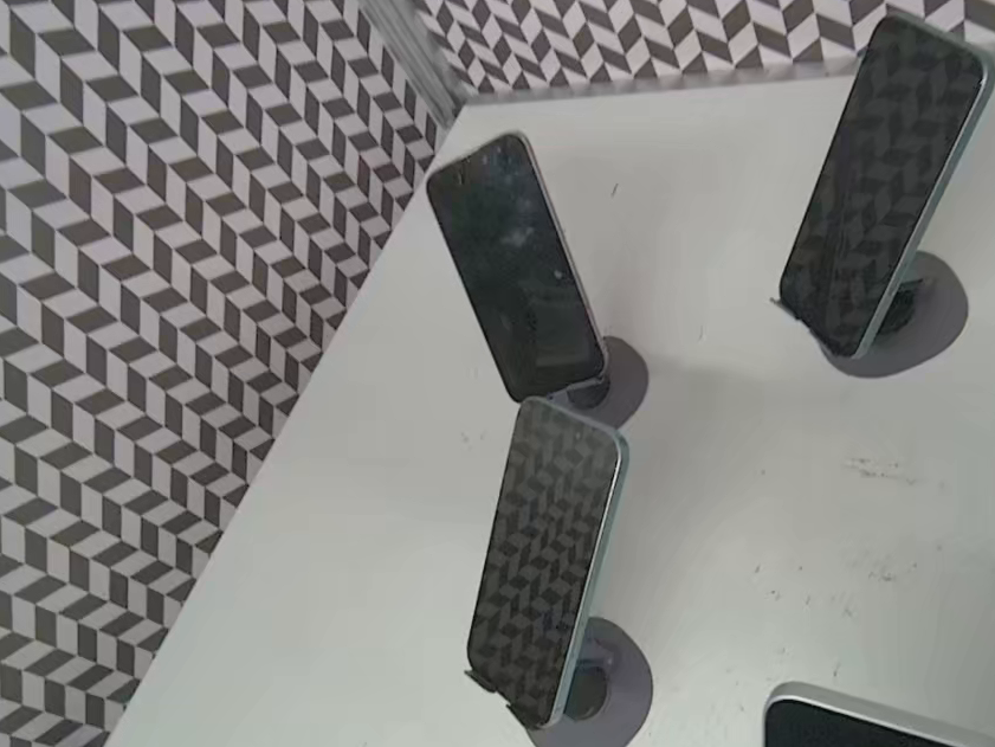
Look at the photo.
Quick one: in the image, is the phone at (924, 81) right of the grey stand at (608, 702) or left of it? right
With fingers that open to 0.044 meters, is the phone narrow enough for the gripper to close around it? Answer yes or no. No
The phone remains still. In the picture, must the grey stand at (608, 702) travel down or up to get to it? up
